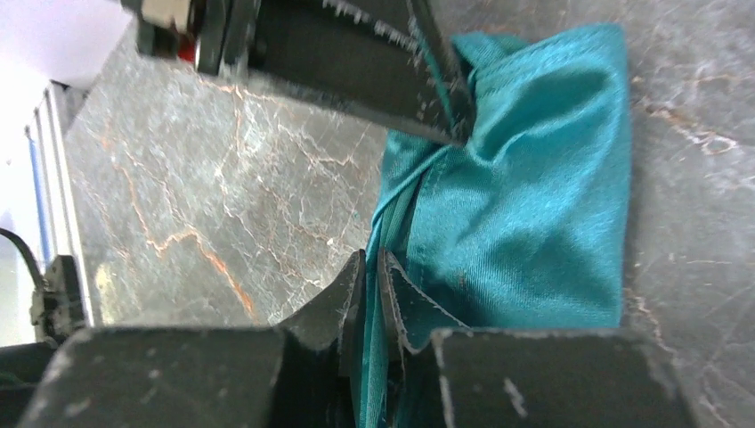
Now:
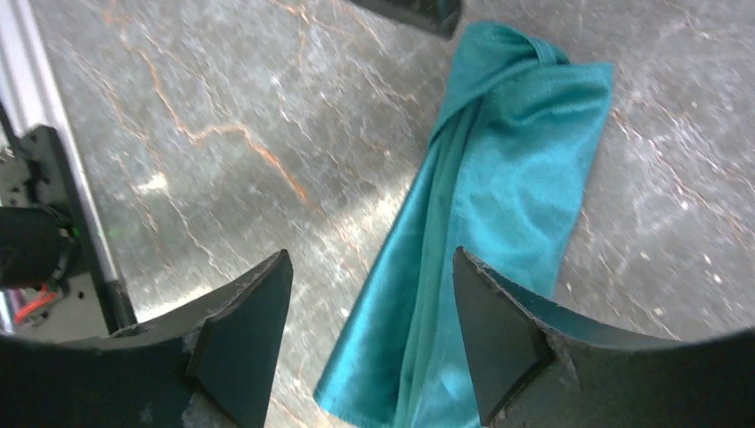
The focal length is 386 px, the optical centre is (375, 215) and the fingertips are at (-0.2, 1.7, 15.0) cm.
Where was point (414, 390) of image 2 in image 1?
out of view
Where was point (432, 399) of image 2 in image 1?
out of view
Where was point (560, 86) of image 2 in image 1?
[524, 88]
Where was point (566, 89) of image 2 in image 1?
[535, 89]
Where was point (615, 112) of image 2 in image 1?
[666, 110]
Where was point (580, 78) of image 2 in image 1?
[554, 64]
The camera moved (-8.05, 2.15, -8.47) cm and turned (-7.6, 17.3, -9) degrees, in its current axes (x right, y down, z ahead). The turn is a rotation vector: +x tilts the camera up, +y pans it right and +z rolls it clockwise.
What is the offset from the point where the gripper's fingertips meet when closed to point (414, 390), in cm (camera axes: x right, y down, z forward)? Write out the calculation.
Same point in image 1: out of view, so can't triangulate
Depth by eye ≈ 20.3 cm
Right of the camera = (x − centre x) × depth ÷ focal length = (414 − 375) × 20.3 ÷ 386 = 2.1 cm
Down from the camera = (y − centre y) × depth ÷ focal length = (390 − 215) × 20.3 ÷ 386 = 9.2 cm
Offset = (right, down, depth) − fingertips = (2.1, 9.2, 20.3) − (-0.2, 1.7, 15.0) = (2.3, 7.5, 5.3) cm
Is that point where the fingertips would close? no
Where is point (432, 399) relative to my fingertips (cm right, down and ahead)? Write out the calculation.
Same point in image 1: out of view, so can't triangulate
Depth by eye ≈ 19.2 cm
Right of the camera = (x − centre x) × depth ÷ focal length = (432 − 375) × 19.2 ÷ 386 = 2.8 cm
Down from the camera = (y − centre y) × depth ÷ focal length = (399 − 215) × 19.2 ÷ 386 = 9.2 cm
Offset = (right, down, depth) − fingertips = (2.8, 9.2, 19.2) − (-0.2, 1.7, 15.0) = (3.0, 7.5, 4.2) cm
Is that point where the fingertips would close? no
